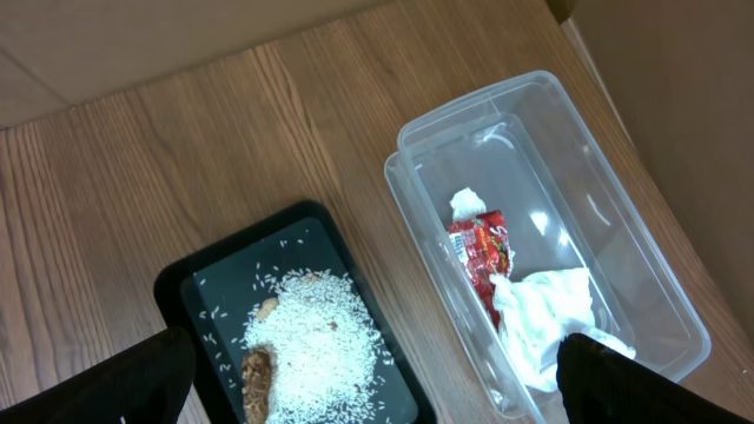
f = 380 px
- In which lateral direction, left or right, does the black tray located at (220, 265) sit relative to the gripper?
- left
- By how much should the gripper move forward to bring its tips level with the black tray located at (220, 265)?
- 10.6 in forward.
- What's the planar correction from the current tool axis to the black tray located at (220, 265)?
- 6.7 in left, then 6.2 in down.
